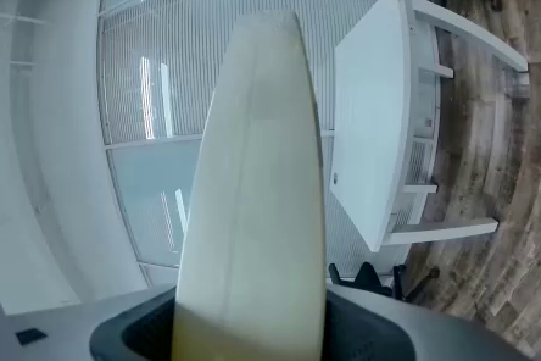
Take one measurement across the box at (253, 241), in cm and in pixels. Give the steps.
Real span ≈ 6.8 cm
Edge pixels: (184, 236), (324, 248)
Span in pixels = √((324 - 184)² + (248 - 236)²) = 141 px
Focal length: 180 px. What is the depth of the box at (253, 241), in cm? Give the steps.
Distance from the camera = focal length · real span / span in pixels = 180 · 6.8 / 141 = 8.7 cm
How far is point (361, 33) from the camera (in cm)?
47.4
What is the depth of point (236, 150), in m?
0.10
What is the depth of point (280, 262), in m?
0.08
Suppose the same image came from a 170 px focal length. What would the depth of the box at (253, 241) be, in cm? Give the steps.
Distance from the camera = focal length · real span / span in pixels = 170 · 6.8 / 141 = 8.2 cm
